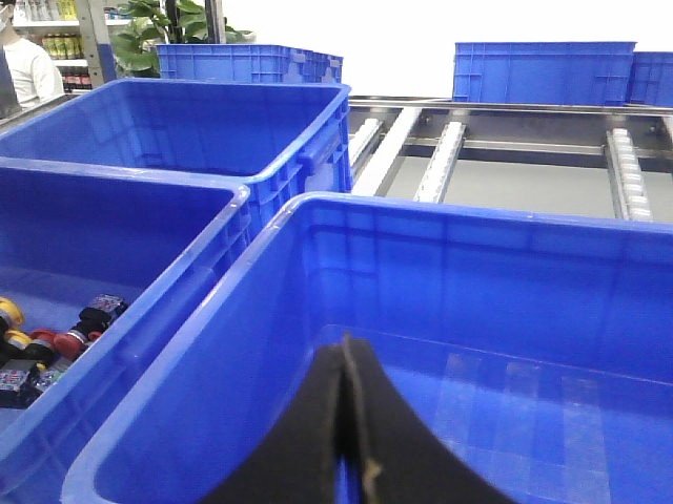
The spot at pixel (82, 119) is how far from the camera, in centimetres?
82.8 centimetres
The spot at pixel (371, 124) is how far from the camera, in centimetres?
111.2 centimetres
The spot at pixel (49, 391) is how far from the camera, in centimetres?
31.2 centimetres
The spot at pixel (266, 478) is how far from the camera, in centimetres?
6.7 centimetres
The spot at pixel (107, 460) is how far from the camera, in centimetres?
27.2 centimetres
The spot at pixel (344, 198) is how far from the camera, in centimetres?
47.9 centimetres
